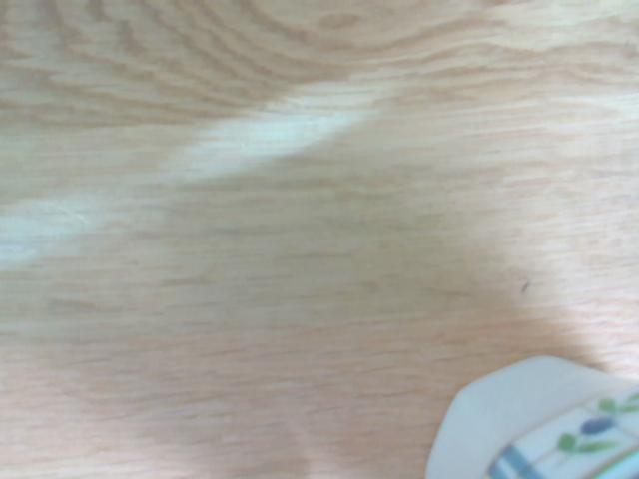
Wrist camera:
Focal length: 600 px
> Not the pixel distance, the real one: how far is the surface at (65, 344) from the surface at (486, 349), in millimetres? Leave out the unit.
106
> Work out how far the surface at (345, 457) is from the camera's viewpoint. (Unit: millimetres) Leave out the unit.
156
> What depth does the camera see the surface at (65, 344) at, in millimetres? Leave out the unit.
151
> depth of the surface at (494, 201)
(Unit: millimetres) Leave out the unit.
153
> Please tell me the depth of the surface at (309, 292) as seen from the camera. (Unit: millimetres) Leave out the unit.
152
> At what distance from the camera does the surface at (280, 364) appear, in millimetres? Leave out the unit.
153
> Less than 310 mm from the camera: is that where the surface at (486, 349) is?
yes
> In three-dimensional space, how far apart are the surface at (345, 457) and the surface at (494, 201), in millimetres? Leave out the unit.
75
